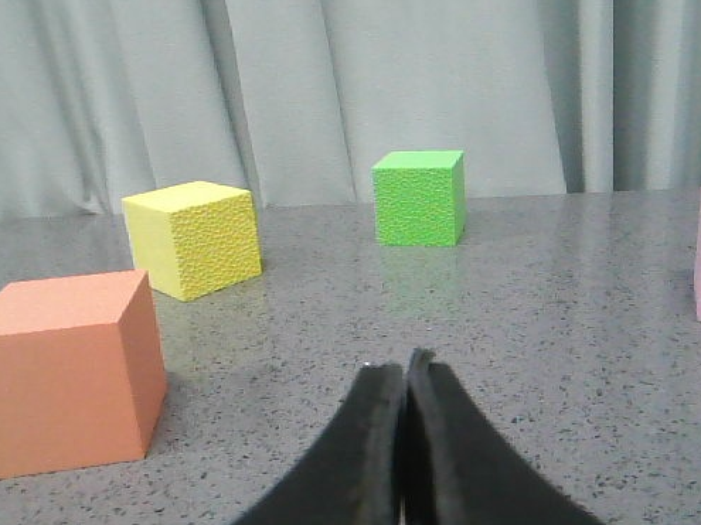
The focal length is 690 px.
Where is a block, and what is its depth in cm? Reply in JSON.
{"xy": [60, 358], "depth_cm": 26.6}
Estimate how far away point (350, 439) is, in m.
0.091
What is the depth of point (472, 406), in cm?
10.1
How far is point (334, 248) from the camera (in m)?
0.531
